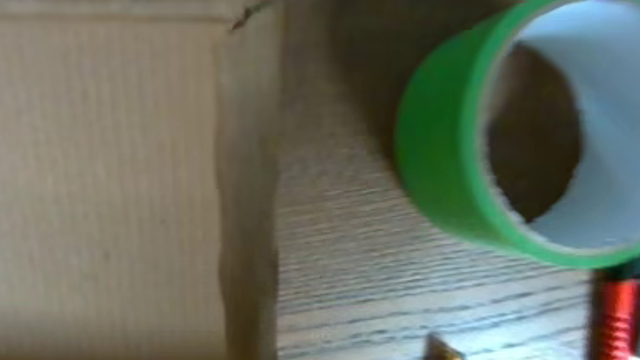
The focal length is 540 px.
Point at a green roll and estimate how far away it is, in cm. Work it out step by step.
Pixel: (601, 25)
Edges: (501, 14), (627, 257)
Span in pixels = √((627 - 501)² + (257 - 14)²) = 274 px
Real span ≈ 8.8 cm
Depth = focal length × real span / span in pixels = 540 × 8.8 / 274 = 17.3 cm
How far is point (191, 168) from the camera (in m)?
0.152
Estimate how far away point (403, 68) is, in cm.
20.8
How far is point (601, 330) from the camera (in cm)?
23.1
